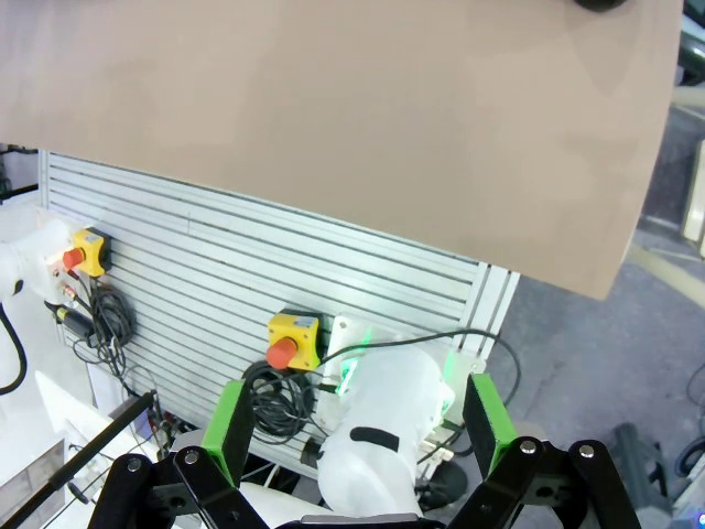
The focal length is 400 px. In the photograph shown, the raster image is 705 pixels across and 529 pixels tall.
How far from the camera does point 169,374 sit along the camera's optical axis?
0.820 meters

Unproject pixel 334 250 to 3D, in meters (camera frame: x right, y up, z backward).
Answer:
(-0.027, 0.034, -0.591)

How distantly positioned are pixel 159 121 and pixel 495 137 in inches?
15.74

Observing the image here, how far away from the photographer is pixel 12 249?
24.40 inches

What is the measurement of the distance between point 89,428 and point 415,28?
113.4cm

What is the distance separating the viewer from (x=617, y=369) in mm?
1251

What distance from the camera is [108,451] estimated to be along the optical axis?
0.865m

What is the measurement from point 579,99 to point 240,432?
0.382 meters

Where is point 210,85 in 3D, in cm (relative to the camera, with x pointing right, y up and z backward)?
(-16.4, 21.8, -41.1)

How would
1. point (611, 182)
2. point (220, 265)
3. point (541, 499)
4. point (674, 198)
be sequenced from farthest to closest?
point (674, 198), point (220, 265), point (611, 182), point (541, 499)

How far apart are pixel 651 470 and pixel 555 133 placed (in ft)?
5.874

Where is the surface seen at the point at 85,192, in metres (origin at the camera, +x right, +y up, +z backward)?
(-0.572, 0.174, -0.714)

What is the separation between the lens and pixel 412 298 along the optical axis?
0.581 meters

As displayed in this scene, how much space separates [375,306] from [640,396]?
136.3 centimetres

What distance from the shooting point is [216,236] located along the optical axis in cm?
64.5

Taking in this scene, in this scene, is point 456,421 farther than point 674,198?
No

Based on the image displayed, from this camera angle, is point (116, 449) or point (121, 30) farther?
point (116, 449)

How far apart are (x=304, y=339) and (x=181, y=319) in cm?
30.7

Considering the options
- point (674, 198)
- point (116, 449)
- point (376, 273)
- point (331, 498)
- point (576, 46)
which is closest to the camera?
point (576, 46)

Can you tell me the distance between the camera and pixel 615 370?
1256 mm

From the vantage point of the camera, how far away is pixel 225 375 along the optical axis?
0.759 m

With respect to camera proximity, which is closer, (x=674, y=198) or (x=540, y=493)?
(x=540, y=493)

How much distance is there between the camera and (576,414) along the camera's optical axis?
1362mm
